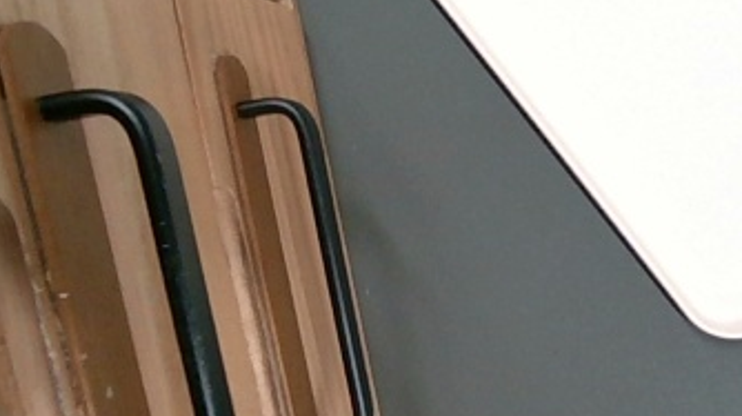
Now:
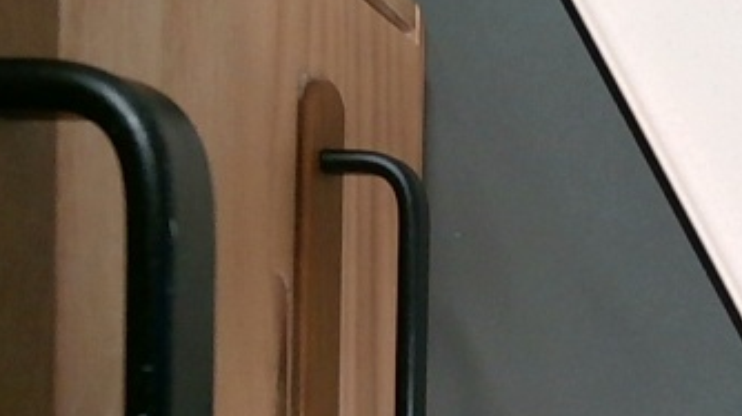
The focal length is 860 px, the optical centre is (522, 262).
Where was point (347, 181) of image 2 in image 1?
[259, 121]
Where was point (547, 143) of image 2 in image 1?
[405, 64]
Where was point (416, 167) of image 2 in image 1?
[307, 101]
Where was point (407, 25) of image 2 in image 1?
out of view
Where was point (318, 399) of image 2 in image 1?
[272, 268]
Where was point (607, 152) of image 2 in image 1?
[450, 62]
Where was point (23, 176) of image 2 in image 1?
[83, 150]
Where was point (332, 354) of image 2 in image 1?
[274, 239]
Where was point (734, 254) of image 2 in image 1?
[556, 121]
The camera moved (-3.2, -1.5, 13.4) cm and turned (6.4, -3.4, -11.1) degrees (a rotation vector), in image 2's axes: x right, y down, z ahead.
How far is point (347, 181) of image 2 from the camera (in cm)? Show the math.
Match in image 1: (259, 121)
Lens distortion: small
With the camera's turn undone = (259, 121) rotated by (-6.4, 3.4, 11.1) degrees = (339, 178)
Shift in x = 339 - 347 = -8 px, too small to triangulate
Depth by eye ~ 27.4 cm
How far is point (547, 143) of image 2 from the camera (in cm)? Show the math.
Match in image 1: (405, 64)
Lens distortion: small
With the camera's turn undone = (405, 64) rotated by (-6.4, 3.4, 11.1) degrees = (488, 150)
Shift in x = 488 - 547 = -59 px
Pixels from centre = 488 - 522 = -34 px
Depth = (focal length * move right - pixels from centre * move ahead) / shift = (860 * (-3.2) - (-34) * 13.4) / (-59) = (-2752 - (-455.6)) / (-59) = -2296.4 / (-59) = 38.9 cm
